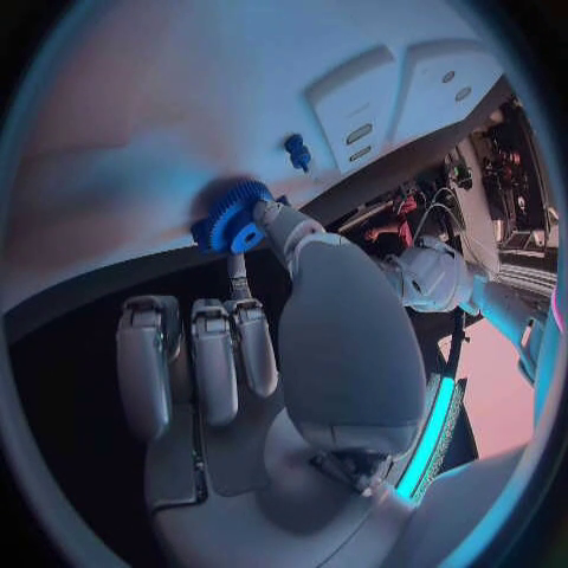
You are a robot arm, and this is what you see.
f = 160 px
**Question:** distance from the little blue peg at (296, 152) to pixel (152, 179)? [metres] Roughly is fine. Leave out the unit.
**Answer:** 0.09

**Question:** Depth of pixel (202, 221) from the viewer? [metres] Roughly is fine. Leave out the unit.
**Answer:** 0.13

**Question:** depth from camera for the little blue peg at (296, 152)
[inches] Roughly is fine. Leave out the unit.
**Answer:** 4

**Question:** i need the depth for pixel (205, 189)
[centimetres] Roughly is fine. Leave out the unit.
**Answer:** 10

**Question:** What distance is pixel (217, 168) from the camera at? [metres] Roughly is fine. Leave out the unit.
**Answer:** 0.08

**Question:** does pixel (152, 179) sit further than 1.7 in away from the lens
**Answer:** yes

